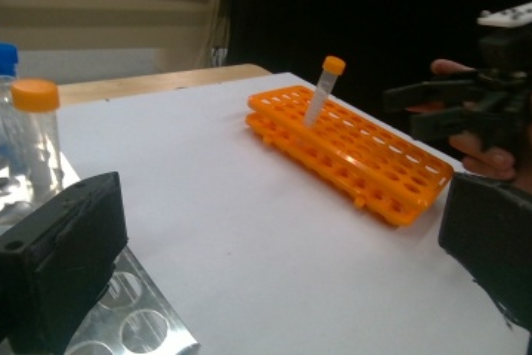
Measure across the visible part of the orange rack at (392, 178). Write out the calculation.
Actual size: about 23.8 cm
Opposite edges: (248, 102), (433, 201)
Size in pixels = sqrt((433 - 248)^2 + (201 - 102)^2) = 210 px
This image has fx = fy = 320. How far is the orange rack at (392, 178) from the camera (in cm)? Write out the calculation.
Distance = focal length * actual size / size in pixels = 320 * 23.8 / 210 = 36.3 cm
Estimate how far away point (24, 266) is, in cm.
5.6
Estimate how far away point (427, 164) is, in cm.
37.3
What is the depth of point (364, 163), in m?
0.341
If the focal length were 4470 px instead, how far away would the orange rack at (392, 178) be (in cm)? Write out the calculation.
Distance = focal length * actual size / size in pixels = 4470 * 23.8 / 210 = 506.6 cm
